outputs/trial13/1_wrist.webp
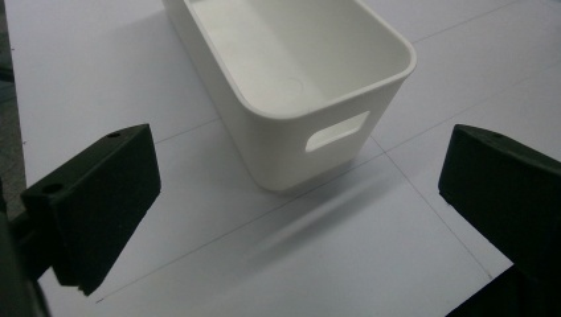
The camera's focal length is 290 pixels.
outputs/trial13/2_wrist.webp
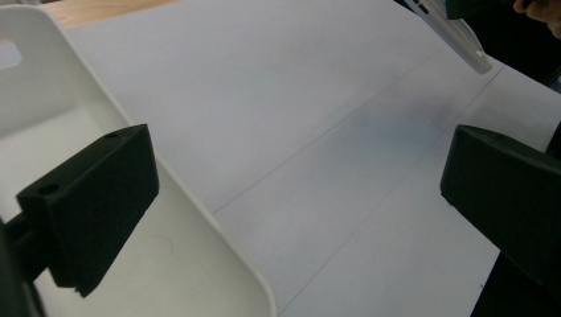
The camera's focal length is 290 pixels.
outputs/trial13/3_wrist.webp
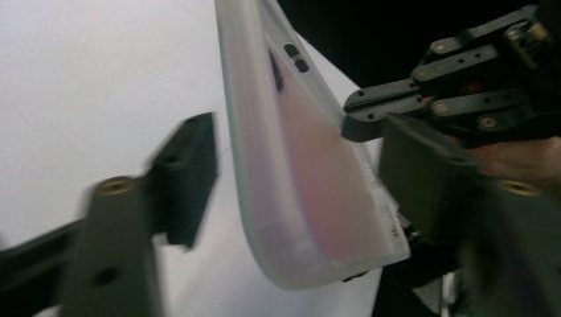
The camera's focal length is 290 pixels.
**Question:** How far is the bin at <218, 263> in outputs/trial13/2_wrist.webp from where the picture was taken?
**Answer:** About 0.167 m.

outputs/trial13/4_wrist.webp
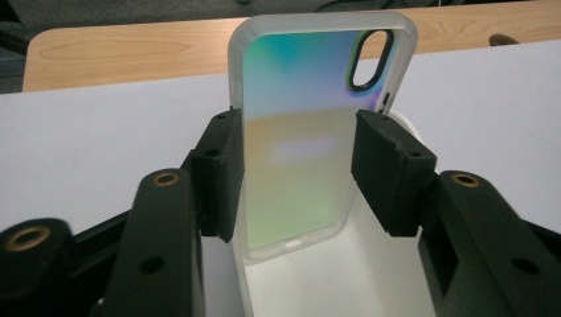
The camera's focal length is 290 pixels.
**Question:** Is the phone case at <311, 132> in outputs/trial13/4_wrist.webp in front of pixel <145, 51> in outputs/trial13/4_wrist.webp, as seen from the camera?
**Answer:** yes

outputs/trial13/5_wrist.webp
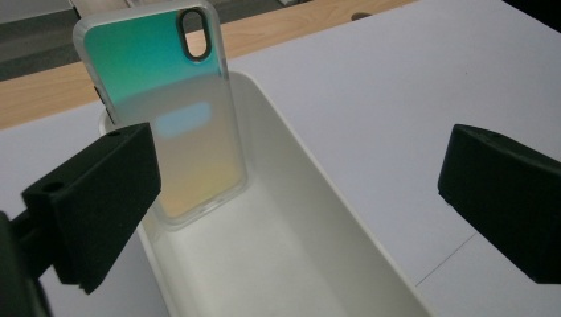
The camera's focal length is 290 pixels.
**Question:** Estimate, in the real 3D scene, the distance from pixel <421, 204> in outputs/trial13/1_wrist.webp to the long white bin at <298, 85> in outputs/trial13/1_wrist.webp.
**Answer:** I get 0.142 m.

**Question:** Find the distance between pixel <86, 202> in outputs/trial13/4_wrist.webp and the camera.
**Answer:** 0.193 m or so.

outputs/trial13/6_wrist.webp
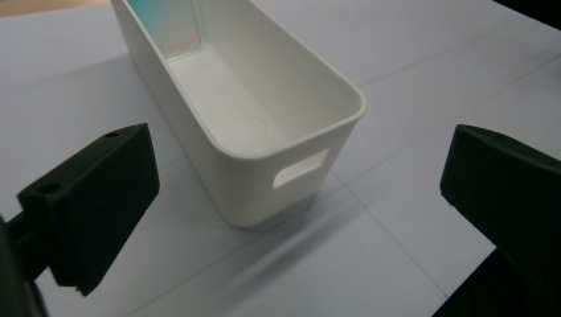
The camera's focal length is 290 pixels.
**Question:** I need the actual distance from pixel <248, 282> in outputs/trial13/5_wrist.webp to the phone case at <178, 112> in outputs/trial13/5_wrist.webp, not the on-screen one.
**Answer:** Looks like 0.129 m.

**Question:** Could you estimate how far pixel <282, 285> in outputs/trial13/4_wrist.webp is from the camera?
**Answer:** The depth is 0.186 m.

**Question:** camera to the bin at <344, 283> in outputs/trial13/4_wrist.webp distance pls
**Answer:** Close to 0.191 m.

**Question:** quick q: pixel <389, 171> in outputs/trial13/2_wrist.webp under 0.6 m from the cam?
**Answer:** yes

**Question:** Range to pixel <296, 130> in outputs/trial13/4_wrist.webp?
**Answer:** Roughly 0.135 m.

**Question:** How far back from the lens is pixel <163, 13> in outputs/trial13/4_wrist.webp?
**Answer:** That's 1.147 m.

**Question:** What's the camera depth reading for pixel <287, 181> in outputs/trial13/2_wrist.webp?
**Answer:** Depth: 0.274 m.

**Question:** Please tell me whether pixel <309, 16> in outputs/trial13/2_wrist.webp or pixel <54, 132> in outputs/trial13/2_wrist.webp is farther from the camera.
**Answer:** Pixel <309, 16> in outputs/trial13/2_wrist.webp sits farther back.

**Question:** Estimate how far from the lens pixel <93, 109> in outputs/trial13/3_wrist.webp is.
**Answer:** The camera is 0.233 m from pixel <93, 109> in outputs/trial13/3_wrist.webp.

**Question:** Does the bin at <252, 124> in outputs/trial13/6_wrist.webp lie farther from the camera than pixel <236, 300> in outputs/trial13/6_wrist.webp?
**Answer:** yes

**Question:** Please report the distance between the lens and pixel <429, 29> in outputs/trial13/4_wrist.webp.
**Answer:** The camera is 0.370 m from pixel <429, 29> in outputs/trial13/4_wrist.webp.

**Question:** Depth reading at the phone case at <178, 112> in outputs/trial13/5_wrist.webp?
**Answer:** The depth is 0.190 m.

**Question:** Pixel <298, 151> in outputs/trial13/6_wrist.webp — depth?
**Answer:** Close to 0.151 m.

